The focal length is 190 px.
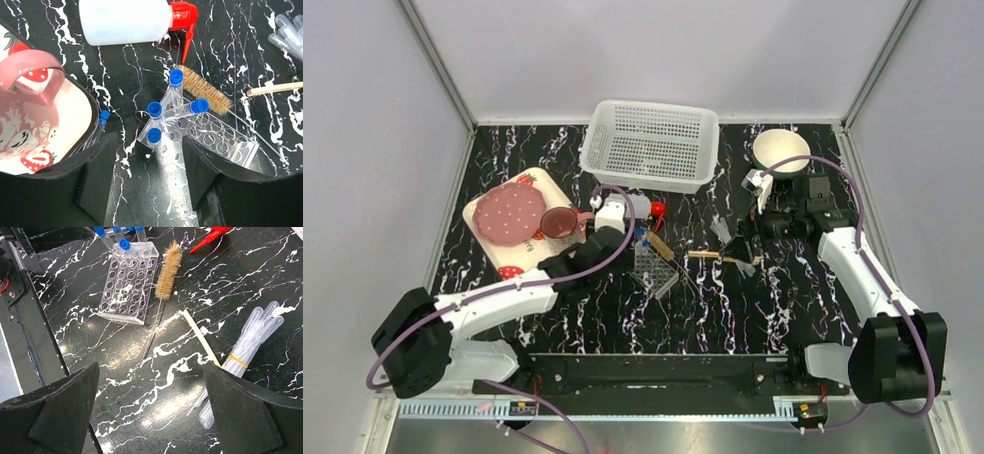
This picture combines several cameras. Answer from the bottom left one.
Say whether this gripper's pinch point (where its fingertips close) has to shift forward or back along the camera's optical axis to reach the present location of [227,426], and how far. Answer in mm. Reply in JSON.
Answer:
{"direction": "back", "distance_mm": 47}

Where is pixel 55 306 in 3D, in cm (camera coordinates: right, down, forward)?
(-21.5, -8.0, 40.4)

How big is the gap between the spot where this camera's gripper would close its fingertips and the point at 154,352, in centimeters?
15.9

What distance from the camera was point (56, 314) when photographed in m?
0.399

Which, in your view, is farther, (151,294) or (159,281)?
(151,294)

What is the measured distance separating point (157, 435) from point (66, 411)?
230 mm

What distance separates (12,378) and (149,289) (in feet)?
1.216

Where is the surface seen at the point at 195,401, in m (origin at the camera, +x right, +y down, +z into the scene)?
(0.062, 0.088, 0.275)

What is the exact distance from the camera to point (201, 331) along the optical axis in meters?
0.285

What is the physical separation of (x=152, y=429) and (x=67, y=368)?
0.670 feet

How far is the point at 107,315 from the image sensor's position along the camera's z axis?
1.054ft

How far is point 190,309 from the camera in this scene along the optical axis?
0.296 metres

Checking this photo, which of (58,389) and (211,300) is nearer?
(58,389)

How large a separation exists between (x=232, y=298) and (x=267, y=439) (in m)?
0.245

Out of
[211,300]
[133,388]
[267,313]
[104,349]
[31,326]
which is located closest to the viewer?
[267,313]

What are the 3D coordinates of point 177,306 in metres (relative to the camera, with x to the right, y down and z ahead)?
(0.040, -0.060, 0.305)

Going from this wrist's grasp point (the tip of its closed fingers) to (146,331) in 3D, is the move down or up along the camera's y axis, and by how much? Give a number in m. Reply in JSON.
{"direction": "up", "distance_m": 0.039}

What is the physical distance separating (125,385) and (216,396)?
0.221 meters

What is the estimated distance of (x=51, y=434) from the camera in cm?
7.9

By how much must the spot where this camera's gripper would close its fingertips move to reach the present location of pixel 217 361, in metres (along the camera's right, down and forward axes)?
(0.092, 0.008, 0.112)

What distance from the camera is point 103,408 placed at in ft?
1.075

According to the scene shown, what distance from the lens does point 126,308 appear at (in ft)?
1.100

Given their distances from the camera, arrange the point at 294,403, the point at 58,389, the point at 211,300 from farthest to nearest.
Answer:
the point at 211,300, the point at 58,389, the point at 294,403

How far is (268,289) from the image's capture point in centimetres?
26.0

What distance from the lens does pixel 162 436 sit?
0.285 metres

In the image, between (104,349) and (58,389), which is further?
(104,349)
